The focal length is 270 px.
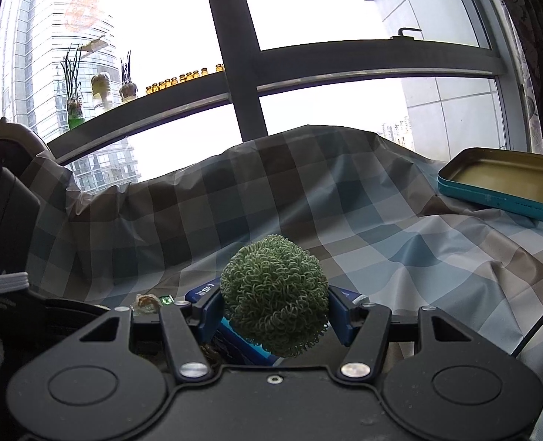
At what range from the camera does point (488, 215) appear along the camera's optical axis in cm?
33.7

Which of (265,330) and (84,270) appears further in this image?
(84,270)

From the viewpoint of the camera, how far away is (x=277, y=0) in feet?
2.20

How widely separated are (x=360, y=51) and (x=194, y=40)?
0.51m

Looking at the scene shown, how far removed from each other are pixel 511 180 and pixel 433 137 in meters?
0.67

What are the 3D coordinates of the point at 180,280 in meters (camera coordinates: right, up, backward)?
(-0.152, -0.099, -0.440)

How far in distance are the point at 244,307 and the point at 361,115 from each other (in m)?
0.85

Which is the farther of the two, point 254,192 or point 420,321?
point 254,192

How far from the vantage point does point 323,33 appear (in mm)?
715

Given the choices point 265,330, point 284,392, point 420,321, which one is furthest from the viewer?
point 265,330

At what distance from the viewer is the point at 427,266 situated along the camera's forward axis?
29.4cm

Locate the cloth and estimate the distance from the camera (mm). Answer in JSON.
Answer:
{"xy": [380, 221], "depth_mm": 482}

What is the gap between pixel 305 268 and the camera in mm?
122

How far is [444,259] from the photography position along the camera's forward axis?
0.29 m

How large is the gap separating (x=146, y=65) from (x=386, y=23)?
0.86 meters

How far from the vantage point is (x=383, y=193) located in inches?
20.51

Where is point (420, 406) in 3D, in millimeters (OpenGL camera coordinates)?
(30, -37, -40)

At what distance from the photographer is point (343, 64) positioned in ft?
2.34

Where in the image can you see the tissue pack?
[240,344]
